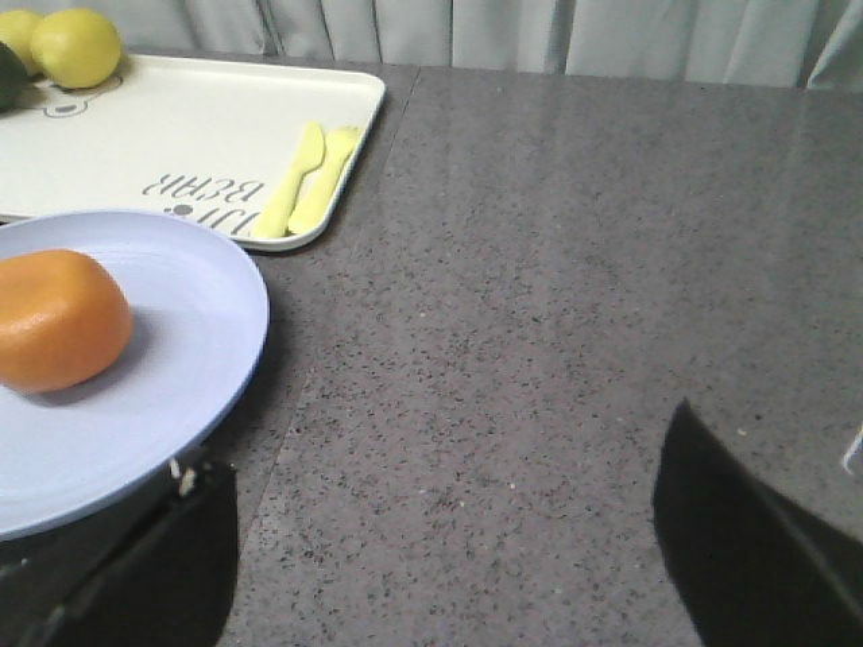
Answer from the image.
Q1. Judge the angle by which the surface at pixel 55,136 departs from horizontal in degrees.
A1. 1

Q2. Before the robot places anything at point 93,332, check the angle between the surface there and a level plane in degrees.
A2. 78

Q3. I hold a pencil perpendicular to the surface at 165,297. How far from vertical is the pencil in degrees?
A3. 12

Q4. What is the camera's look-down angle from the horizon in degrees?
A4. 44

